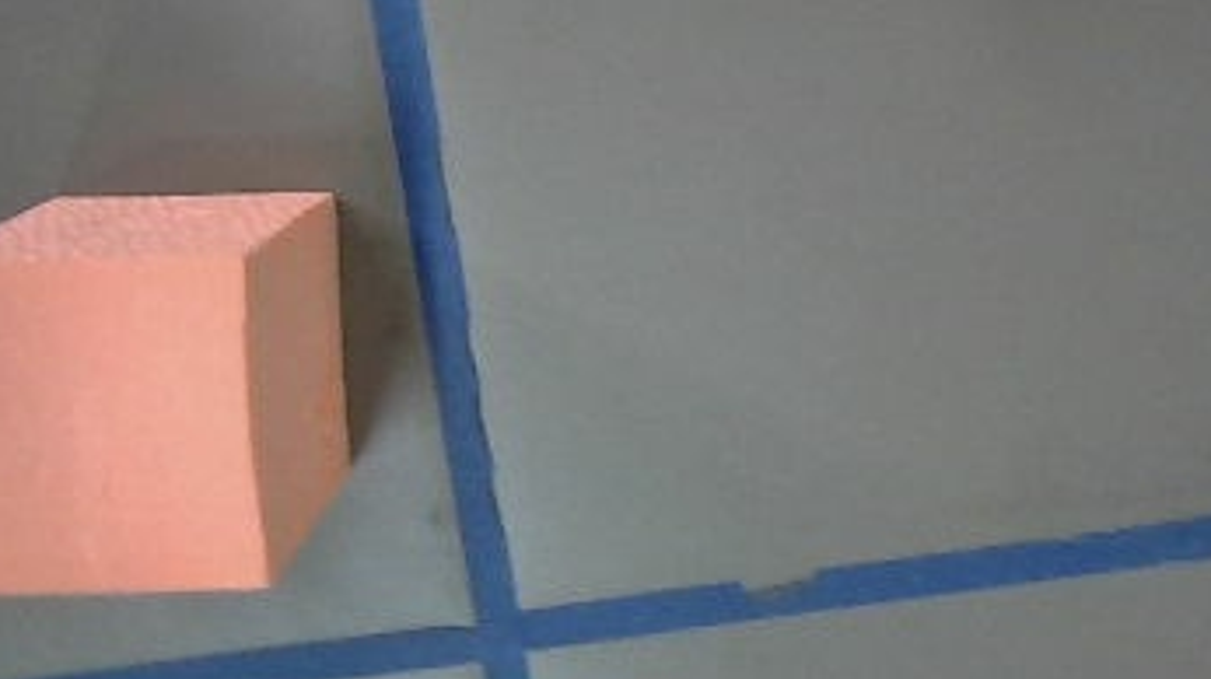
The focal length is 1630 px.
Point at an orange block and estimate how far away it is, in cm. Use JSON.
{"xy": [138, 390], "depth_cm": 28.5}
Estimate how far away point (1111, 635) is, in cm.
36.0
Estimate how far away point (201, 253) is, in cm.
28.2
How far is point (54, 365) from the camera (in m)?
0.28
